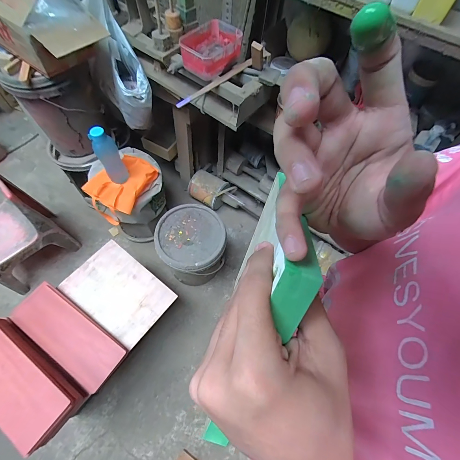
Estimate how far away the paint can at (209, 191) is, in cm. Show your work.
Endpoints: (188, 185), (222, 203)
True size ≈ 23.9 cm
Apparent size = √((222 - 188)² + (203 - 185)²) = 38 px
Focal length ≈ 260 px
Distance = focal length × true size / apparent size = 260 × 23.9 / 38 = 163.5 cm
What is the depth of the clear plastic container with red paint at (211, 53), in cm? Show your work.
Endpoints: (179, 43), (241, 43)
True size ≈ 21.4 cm
Apparent size = 241 - 179 = 62 px
Distance = focal length × true size / apparent size = 260 × 21.4 / 62 = 89.7 cm
